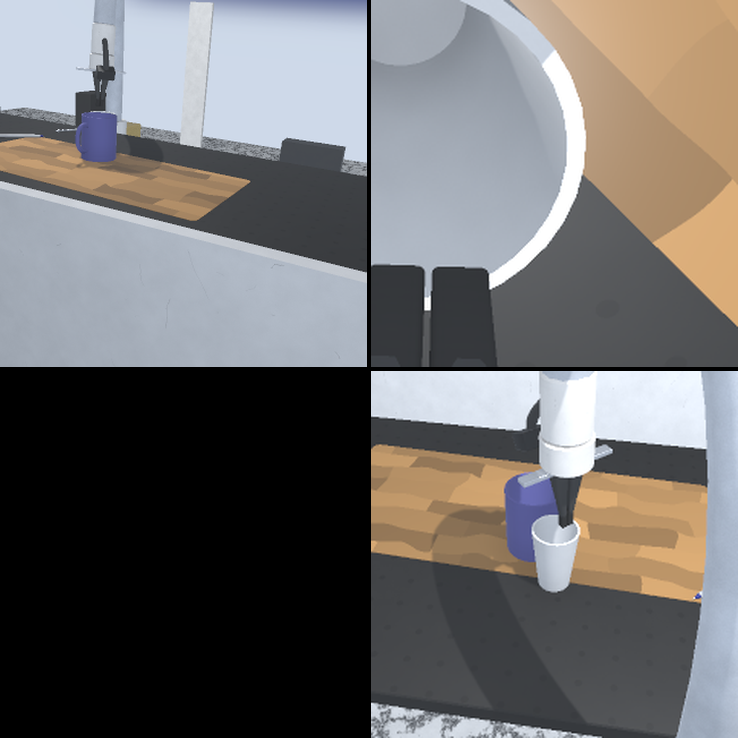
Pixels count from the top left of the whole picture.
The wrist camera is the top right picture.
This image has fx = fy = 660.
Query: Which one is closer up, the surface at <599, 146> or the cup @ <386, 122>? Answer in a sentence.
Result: Of the surface at <599, 146> and the cup @ <386, 122>, the shallower in depth is the cup @ <386, 122>.
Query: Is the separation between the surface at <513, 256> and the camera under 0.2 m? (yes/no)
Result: yes
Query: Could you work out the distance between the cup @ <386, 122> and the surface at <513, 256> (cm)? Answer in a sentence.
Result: The cup @ <386, 122> and the surface at <513, 256> are 6.7 cm apart.
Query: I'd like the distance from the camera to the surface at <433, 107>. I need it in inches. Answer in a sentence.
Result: From the viewpoint of this photo, the surface at <433, 107> is 6.9 in away.
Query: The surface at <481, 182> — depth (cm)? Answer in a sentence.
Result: From the lens, the surface at <481, 182> is about 14.2 cm away.
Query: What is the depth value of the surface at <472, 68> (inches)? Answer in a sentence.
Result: The range from the camera to the surface at <472, 68> is 6.9 in.
